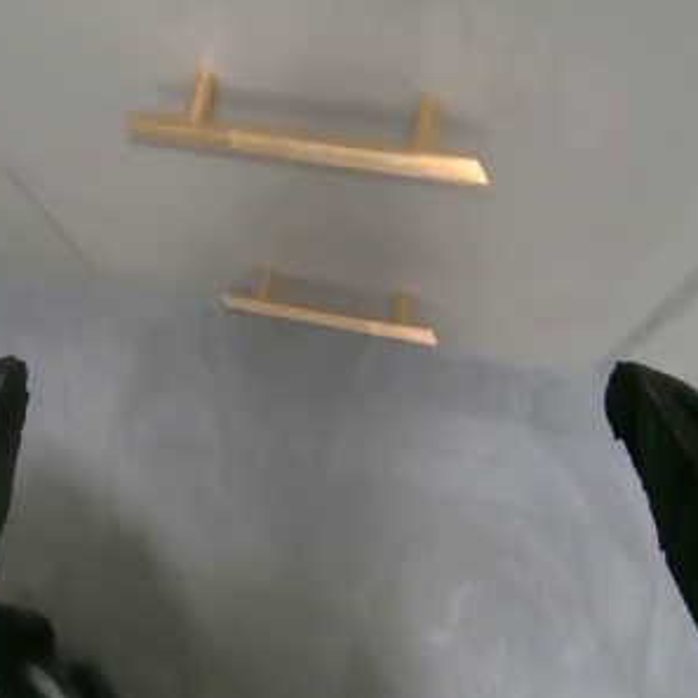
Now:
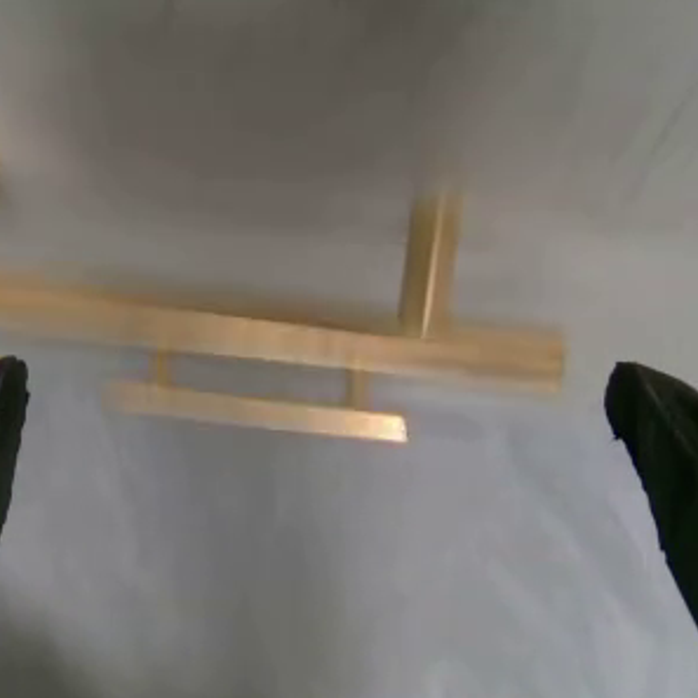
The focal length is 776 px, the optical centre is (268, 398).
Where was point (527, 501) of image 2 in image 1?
[544, 458]
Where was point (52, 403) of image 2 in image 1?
[171, 353]
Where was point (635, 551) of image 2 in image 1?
[633, 506]
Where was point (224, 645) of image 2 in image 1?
[287, 554]
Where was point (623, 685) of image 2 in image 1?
[618, 617]
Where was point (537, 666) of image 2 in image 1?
[544, 594]
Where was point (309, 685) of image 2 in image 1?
[353, 593]
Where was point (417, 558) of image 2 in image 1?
[450, 496]
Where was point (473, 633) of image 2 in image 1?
[492, 562]
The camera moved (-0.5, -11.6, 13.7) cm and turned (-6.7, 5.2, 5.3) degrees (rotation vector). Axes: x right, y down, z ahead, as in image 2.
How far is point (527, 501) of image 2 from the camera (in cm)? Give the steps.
In image 1: (544, 458)
Lens distortion: small
Corrected for the turn = (544, 458) rotated by (6.7, -5.2, -5.3) degrees = (467, 345)
Parallax in y = 345 - 501 = -156 px
Pixels from centre = 345 - 398 = -53 px
Depth = (focal length * move down - pixels from centre * move ahead) / parallax = (776 * (-11.6) - (-53) * 13.7) / (-156) = (-9001.6 - (-726.1)) / (-156) = -8275.5 / (-156) = 53.0 cm
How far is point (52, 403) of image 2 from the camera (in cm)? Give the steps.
In image 1: (171, 353)
Lens distortion: small
Corrected for the turn = (171, 353) rotated by (6.7, -5.2, -5.3) degrees = (89, 272)
Parallax in y = 272 - 403 = -131 px
Pixels from centre = 272 - 398 = -126 px
Depth = (focal length * move down - pixels from centre * move ahead) / parallax = (776 * (-11.6) - (-126) * 13.7) / (-131) = (-9001.6 - (-1726.2)) / (-131) = -7275.4 / (-131) = 55.5 cm
